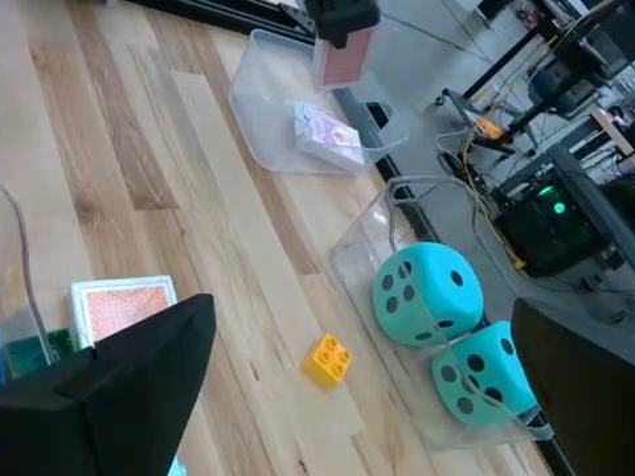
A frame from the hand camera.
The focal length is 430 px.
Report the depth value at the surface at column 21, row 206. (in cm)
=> That's 30.6 centimetres.
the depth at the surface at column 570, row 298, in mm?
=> Around 2980 millimetres.
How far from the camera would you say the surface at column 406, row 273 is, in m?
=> I'd say 0.417 metres.
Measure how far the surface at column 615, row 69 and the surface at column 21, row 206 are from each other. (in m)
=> Just about 3.604 metres.
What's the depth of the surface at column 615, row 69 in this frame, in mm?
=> The depth is 2882 millimetres.
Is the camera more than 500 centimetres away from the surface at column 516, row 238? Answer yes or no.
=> no
